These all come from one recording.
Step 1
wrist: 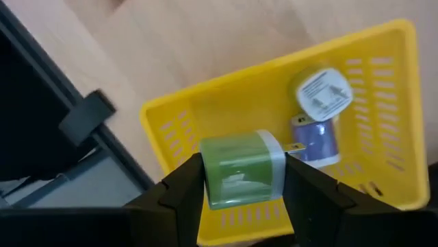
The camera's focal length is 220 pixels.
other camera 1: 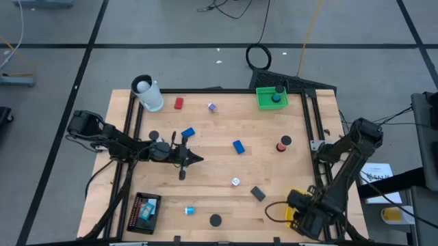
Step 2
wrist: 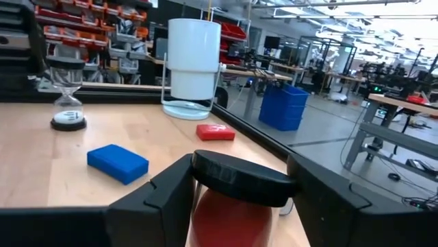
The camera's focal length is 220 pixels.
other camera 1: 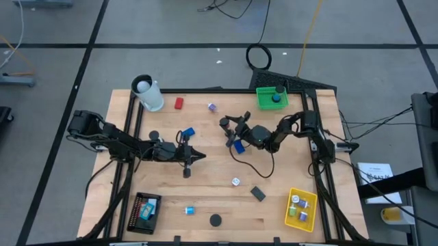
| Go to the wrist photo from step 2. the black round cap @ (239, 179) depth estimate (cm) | 7.9 |
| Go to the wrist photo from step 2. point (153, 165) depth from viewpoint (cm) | 28.0 |
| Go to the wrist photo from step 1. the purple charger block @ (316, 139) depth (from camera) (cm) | 16.6 |
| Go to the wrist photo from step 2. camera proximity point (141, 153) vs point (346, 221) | point (346, 221) |
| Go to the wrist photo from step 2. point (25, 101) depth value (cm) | 38.8 |
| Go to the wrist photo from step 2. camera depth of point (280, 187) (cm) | 7.9 |
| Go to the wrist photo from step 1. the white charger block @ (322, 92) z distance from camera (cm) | 15.0 |
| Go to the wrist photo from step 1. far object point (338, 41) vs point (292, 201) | point (338, 41) |
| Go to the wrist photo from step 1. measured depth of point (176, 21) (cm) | 17.6 |
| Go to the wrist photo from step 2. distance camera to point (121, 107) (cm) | 46.2 |
